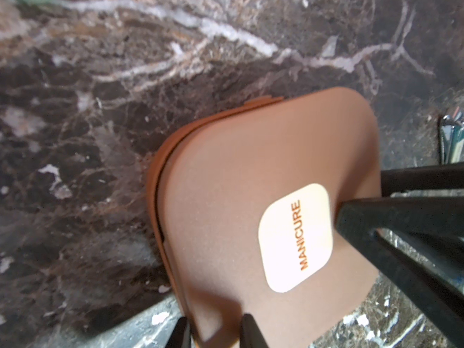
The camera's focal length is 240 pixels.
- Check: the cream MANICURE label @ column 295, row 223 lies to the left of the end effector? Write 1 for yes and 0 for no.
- 0
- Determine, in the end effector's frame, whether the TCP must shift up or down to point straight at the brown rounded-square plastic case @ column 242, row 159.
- up
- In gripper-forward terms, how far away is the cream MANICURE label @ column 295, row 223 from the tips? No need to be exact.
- 2 cm
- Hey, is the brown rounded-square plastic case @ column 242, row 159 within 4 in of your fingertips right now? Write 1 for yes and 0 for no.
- 1
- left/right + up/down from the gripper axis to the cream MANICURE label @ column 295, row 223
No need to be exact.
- 3 cm right and 3 cm up
